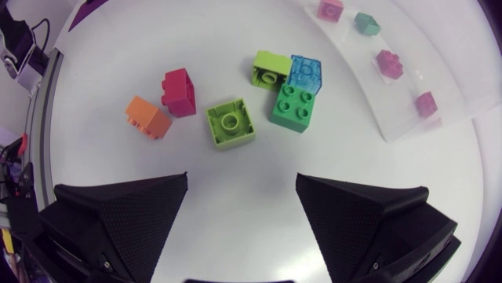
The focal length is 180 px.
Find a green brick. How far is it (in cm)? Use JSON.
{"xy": [230, 125], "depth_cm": 14.4}
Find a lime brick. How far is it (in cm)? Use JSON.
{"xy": [271, 65], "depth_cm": 14.1}
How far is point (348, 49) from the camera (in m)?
0.189
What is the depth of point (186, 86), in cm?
13.8
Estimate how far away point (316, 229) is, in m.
0.075
